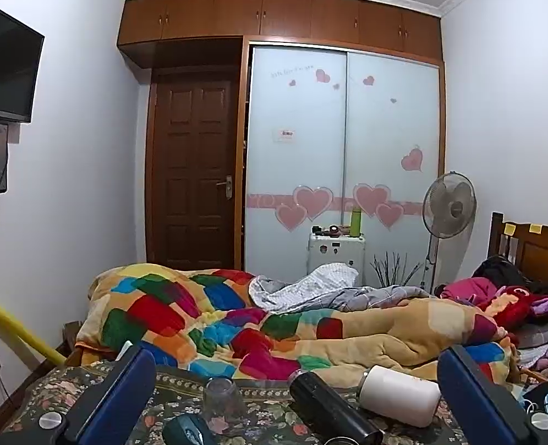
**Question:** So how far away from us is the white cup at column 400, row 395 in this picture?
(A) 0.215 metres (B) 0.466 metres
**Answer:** (B) 0.466 metres

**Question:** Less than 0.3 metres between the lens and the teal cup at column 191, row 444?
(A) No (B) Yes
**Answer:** (A) No

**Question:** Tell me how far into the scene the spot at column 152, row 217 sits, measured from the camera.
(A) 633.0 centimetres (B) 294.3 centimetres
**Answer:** (B) 294.3 centimetres

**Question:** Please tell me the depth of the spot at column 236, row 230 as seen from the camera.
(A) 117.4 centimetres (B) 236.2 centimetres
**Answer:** (B) 236.2 centimetres

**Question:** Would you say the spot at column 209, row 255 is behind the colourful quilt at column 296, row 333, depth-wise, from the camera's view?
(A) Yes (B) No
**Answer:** (A) Yes

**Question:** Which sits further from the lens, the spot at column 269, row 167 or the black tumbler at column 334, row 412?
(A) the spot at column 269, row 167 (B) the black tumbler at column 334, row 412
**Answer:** (A) the spot at column 269, row 167

